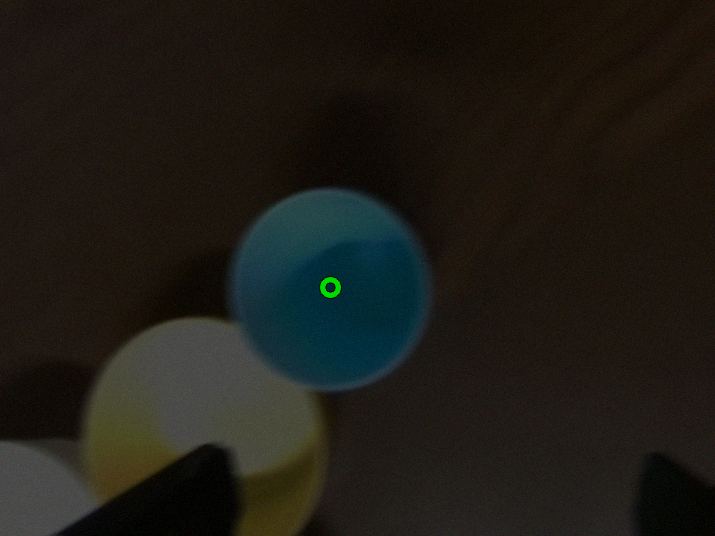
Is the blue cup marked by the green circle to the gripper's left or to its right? left
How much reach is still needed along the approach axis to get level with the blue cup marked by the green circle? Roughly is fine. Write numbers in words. twenty centimetres
